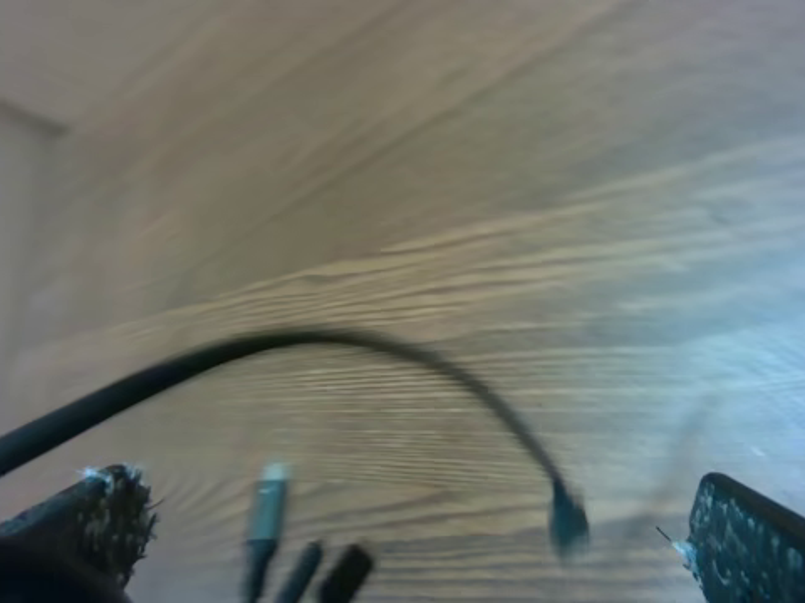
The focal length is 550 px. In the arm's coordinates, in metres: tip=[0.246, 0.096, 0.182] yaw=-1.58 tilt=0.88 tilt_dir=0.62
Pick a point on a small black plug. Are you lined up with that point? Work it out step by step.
Small black plug: at (571, 533)
Spot straight below the gripper: (676, 460)
Gap right in the image ≈ -0.054 m
Gap up in the image ≈ -0.036 m
Image right, in the arm's axes = (cos(yaw), sin(yaw)) = (cos(-1.58), sin(-1.58)) = (-0.009, -1.000)
Image up, in the arm's axes = (-sin(yaw), cos(yaw)) = (1.000, -0.009)
Move = gap right × image right + gap up × image up = -0.054 × (-0.009, -1.000) + (-0.036) × (1.000, -0.009) = (-0.036, 0.054) m
Target = tip + move = (0.246, 0.096) + (-0.036, 0.054) = (0.210, 0.150) m
Length of the move = √((-0.036)² + 0.054²) = 0.065 m
Lined up (within 0.02 m)? 0.065 ≥ 0.02, so no
